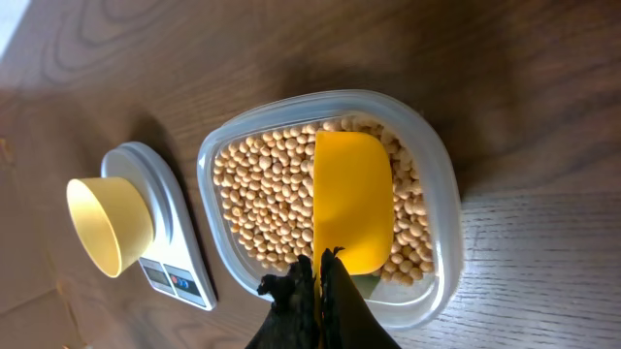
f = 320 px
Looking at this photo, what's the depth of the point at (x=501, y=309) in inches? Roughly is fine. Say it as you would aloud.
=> Eight inches.
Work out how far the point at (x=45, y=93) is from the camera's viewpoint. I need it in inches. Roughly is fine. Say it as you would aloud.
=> Twenty-two inches.
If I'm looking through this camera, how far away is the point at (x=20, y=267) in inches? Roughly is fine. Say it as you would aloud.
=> Thirty-five inches.
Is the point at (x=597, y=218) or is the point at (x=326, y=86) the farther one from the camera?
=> The point at (x=326, y=86).
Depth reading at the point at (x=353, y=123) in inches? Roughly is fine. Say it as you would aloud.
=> Six inches.
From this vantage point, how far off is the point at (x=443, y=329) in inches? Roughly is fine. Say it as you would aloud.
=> Nine inches.
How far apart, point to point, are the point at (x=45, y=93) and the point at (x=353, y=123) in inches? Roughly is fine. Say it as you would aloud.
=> Twenty-six inches.
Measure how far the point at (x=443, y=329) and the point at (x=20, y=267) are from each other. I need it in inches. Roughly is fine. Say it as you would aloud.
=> Forty-five inches.
